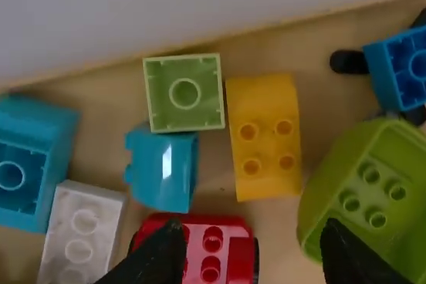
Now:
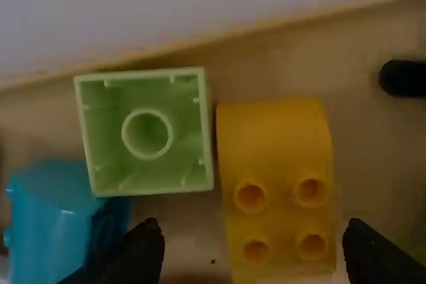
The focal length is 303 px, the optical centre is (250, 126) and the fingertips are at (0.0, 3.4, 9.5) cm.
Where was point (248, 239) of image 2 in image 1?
[247, 160]
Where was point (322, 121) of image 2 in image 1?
[292, 87]
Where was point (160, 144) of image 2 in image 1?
[192, 100]
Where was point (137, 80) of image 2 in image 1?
[180, 61]
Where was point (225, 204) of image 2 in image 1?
[232, 138]
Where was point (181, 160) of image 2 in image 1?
[205, 111]
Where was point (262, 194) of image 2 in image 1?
[254, 130]
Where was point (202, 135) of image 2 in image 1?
[219, 94]
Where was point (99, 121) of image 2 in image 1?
[155, 86]
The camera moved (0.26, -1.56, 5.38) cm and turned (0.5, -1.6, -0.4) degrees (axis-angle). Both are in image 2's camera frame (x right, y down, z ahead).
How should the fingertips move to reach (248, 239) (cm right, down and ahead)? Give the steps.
Same point in image 1: (247, 160)
Lens distortion: small
Without the rotation = (247, 160) rotated by (-0.5, 1.6, 0.4) degrees = (255, 163)
Disparity in y = 163 - 239 = -76 px
Pixels from centre = 163 - 126 = 37 px
Depth = (focal length * move down - pixels from centre * move ahead) / disparity = (303 * (-1.56) - 37 * 5.38) / (-76) = (-472.68 - 199.06) / (-76) = -671.74 / (-76) = 8.8 cm
Right of the camera = (x - centre x) * depth / focal length = (248 - 250) * 8.8 / 303 = -0.1 cm
Down from the camera = (y - centre y) * depth / focal length = (239 - 126) * 8.8 / 303 = 3.3 cm
From the fingertips = (right, down, depth) - fingertips = (-0.1, 3.3, 8.8) - (0.0, 3.4, 9.5) = (-0.1, -0.1, -0.7) cm
Would closing now pinch that exact spot? yes
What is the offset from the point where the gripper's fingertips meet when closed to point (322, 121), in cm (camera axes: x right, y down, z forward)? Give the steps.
Same point in image 1: (292, 87)
Lens distortion: small
Without the rotation = (292, 87) rotated by (-0.5, 1.6, 0.4) degrees = (301, 90)
Disparity in y = 90 - 121 = -31 px
Pixels from centre = 90 - 126 = -36 px
Depth = (focal length * move down - pixels from centre * move ahead) / disparity = (303 * (-1.56) - (-36) * 5.38) / (-31) = (-472.68 - (-193.68)) / (-31) = -279 / (-31) = 9.0 cm
Right of the camera = (x - centre x) * depth / focal length = (322 - 250) * 9.0 / 303 = 2.1 cm
Down from the camera = (y - centre y) * depth / focal length = (121 - 126) * 9.0 / 303 = -0.1 cm
From the fingertips = (right, down, depth) - fingertips = (2.1, -0.1, 9.0) - (0.0, 3.4, 9.5) = (2.1, -3.5, -0.5) cm
Would closing now pinch that exact spot? no
